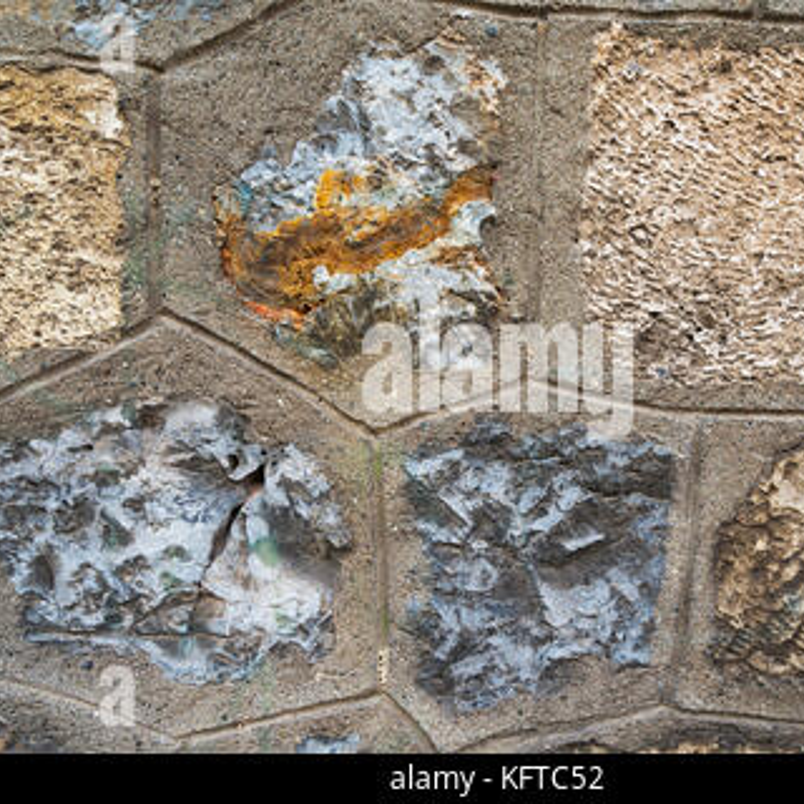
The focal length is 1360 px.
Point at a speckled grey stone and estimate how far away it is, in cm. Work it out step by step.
Location: (536, 556)
Endpoints: (443, 697), (611, 443)
Span in the image = √((611 - 443)² + (697 - 443)²) = 305 px
Physical span ≈ 25.1 cm
Distance = focal length × physical span / span in the image = 1360 × 25.1 / 305 = 111.9 cm
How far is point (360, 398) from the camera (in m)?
1.103
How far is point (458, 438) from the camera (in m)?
1.110
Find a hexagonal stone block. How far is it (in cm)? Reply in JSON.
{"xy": [164, 536], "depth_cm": 111.2}
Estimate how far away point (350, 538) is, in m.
1.125
